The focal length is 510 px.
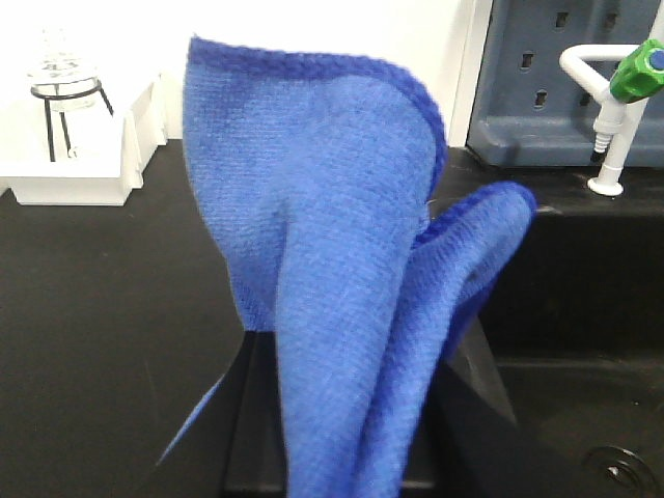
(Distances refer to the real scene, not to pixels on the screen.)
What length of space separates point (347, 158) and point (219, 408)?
0.158ft

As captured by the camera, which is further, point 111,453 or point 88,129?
point 88,129

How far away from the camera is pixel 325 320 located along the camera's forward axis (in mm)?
86

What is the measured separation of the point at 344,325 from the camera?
0.280 feet

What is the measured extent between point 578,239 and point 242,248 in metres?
0.657

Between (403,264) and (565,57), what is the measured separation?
572mm

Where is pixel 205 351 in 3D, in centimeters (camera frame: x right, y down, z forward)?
(-10.8, 10.3, 44.6)

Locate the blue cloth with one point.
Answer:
(342,281)

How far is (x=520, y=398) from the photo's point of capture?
0.722m

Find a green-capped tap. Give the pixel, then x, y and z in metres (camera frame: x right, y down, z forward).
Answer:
(623,104), at (0.265, -0.116, 0.474)

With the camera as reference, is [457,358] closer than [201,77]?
No

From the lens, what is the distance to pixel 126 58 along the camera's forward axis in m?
0.736

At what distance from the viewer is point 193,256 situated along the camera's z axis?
0.554 m

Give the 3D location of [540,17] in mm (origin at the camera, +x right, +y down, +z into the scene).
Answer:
(277, -285, 690)

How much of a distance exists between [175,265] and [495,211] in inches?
18.91

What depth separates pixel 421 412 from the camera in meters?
0.086

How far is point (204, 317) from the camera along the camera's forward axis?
1.574ft

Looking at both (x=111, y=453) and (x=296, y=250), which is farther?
(x=111, y=453)

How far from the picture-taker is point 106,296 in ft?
1.639
